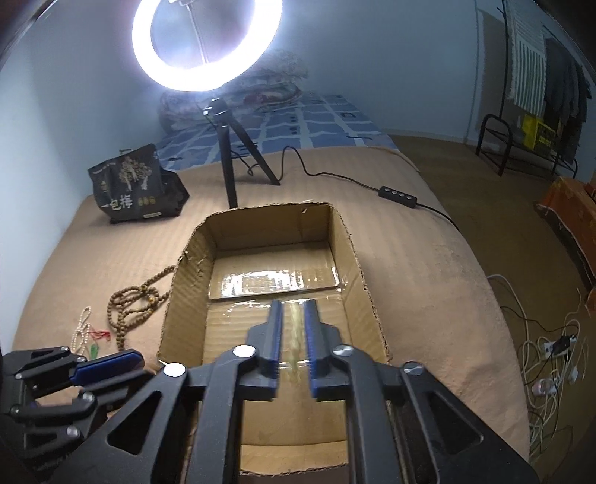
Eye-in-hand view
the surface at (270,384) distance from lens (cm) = 7
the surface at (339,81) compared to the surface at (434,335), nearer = surface at (434,335)
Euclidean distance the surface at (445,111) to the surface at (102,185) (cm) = 205
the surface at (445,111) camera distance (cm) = 126
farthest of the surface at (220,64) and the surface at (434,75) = surface at (434,75)
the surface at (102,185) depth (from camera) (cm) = 36
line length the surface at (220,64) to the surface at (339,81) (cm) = 135
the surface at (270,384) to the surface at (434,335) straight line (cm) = 21
